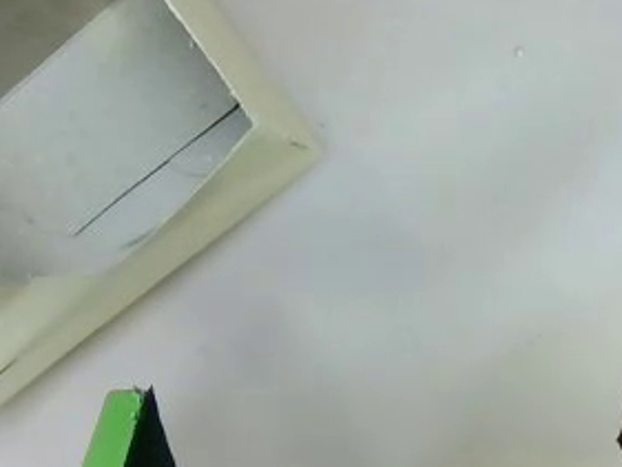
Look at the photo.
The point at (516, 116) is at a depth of 233 mm.
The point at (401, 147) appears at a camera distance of 240 mm.
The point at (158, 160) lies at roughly 254 mm from the camera.
